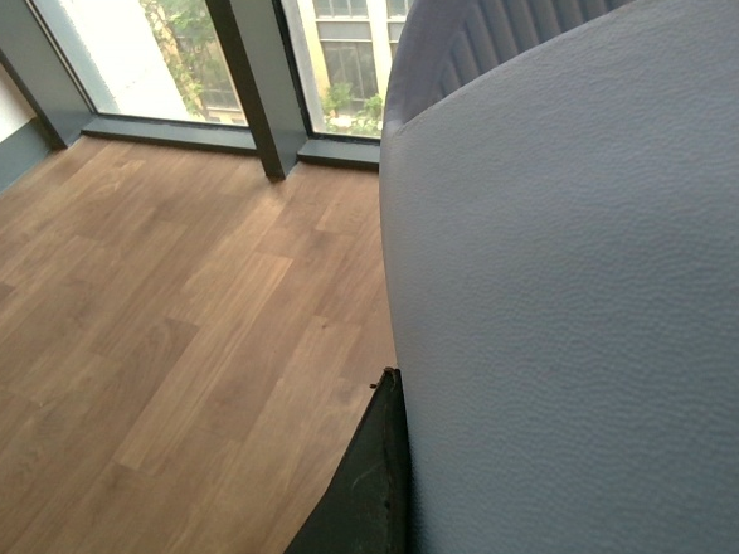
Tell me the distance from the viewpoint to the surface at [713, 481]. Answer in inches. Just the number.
2.2
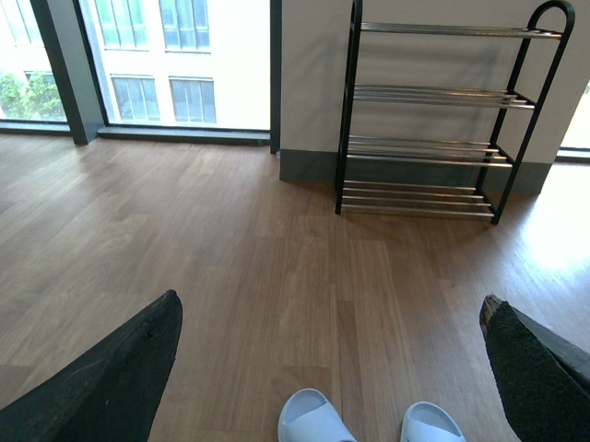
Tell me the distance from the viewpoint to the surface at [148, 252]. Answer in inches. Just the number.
37.0
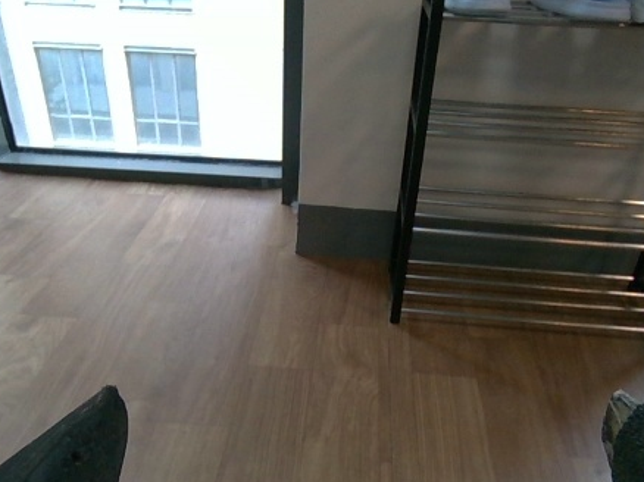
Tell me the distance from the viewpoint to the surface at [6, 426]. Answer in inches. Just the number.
33.2
